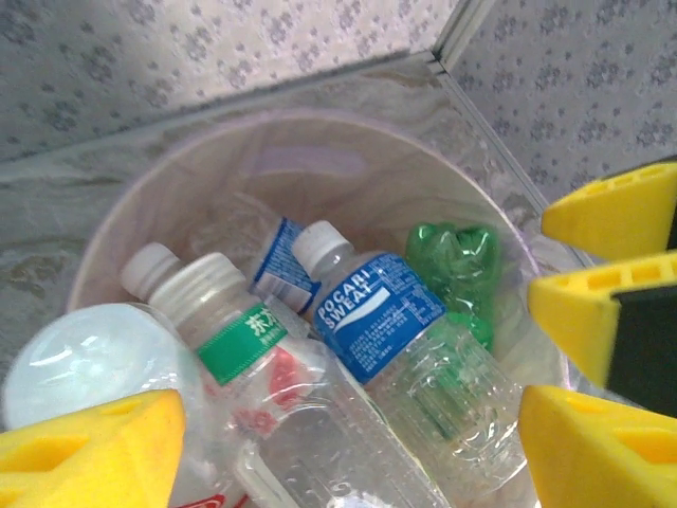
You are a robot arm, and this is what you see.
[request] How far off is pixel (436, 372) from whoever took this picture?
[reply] around 20.0 cm
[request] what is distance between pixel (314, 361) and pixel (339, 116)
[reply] around 15.4 cm
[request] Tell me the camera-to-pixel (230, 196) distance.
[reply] around 27.9 cm
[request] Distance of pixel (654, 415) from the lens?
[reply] around 7.2 cm
